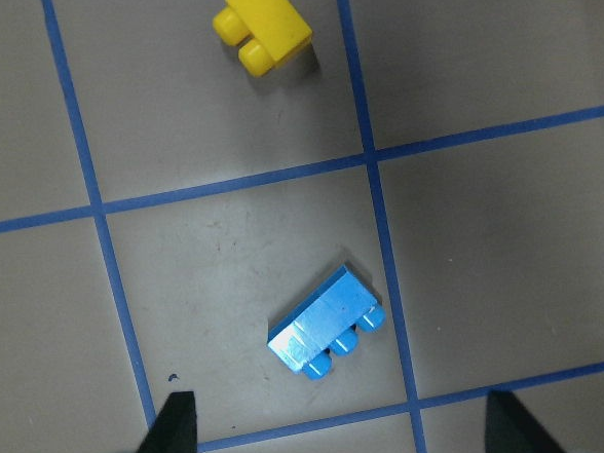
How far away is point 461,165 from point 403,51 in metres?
0.110

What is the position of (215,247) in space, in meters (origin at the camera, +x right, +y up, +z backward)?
(-0.076, -0.018, -0.419)

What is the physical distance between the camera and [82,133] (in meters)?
0.403

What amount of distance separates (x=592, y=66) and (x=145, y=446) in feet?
1.492

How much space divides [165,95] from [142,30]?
0.055 metres

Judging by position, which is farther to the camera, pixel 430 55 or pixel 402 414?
pixel 402 414

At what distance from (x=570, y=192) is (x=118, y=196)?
1.302ft

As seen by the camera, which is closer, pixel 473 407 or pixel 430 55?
pixel 430 55

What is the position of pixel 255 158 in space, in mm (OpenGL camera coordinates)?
(-40, 58, -410)

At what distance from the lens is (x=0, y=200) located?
408mm

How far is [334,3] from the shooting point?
1.301 ft

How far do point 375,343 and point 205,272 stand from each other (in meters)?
0.166

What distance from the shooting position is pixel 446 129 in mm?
412

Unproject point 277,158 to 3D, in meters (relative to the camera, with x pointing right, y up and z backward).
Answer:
(-0.021, 0.058, -0.411)

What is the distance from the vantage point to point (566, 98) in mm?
412

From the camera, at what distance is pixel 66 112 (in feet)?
1.315

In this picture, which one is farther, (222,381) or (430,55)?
(222,381)

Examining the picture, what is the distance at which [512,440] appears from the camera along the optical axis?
0.125 m

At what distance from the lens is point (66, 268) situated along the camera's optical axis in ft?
1.370

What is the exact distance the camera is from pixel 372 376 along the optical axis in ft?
1.439

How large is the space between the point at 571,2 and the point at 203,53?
31.4cm
